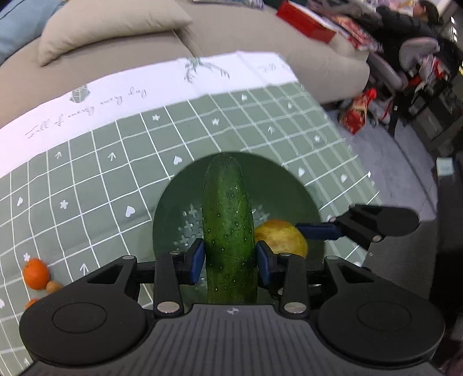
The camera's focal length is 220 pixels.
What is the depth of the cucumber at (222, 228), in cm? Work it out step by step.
Actual span ≈ 3.5 cm
Edges: (203, 230), (254, 227)
Apparent span = √((254 - 203)² + (230 - 227)²) = 51 px
Depth = focal length · actual span / apparent span = 220 · 3.5 / 51 = 15.1 cm
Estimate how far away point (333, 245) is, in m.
0.331
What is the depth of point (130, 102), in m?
0.350
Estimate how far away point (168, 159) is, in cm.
31.9
